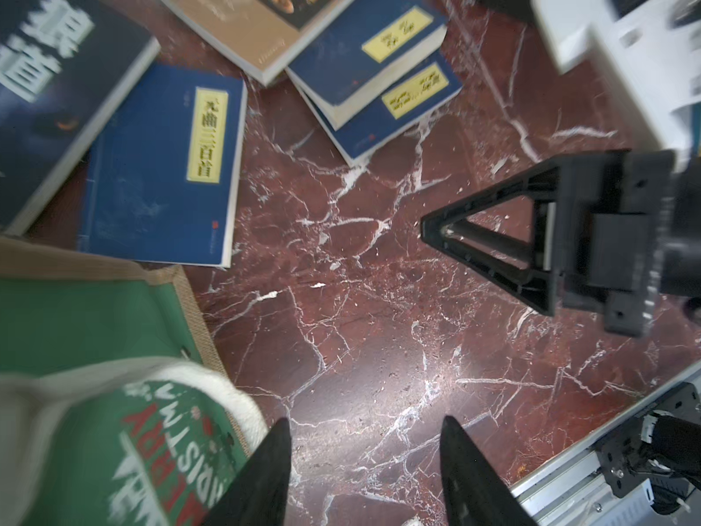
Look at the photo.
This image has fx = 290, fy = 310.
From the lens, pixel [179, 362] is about 18.2 cm away.
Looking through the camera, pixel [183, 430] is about 19.5 cm away.
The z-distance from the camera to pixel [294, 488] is 30.6 cm.
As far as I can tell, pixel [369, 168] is 35.4 cm from the camera.
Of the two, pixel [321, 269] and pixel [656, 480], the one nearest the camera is pixel [321, 269].
